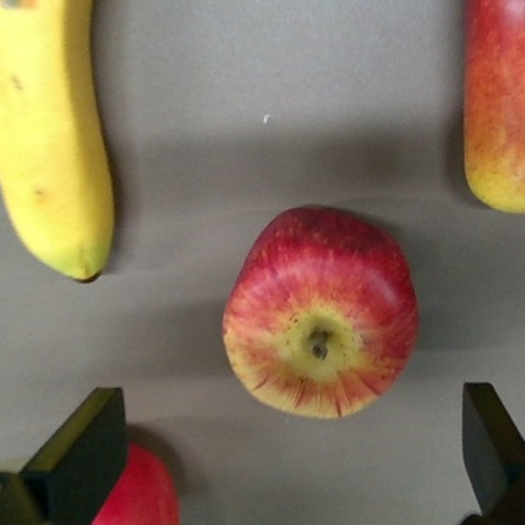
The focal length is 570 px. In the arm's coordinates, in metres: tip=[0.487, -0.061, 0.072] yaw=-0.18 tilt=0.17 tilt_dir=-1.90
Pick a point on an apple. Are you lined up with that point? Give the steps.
Apple: at (320, 314)
Where the gripper would land: (303, 358)
Gap right in the image ≈ 0.006 m
Gap up in the image ≈ 0.014 m
Image right, in the arm's axes = (cos(yaw), sin(yaw)) = (cos(-0.18), sin(-0.18)) = (0.984, -0.179)
Image up, in the arm's axes = (-sin(yaw), cos(yaw)) = (0.179, 0.984)
Move = gap right · image right + gap up · image up = 0.006 · (0.984, -0.179) + 0.014 · (0.179, 0.984) = (0.008, 0.013) m
Goal = tip + move = (0.487, -0.061) + (0.008, 0.013) = (0.495, -0.048) m
Distance to move = √(0.008² + 0.013²) = 0.015 m
Lined up (within 0.02 m)? 0.015 < 0.02, so yes
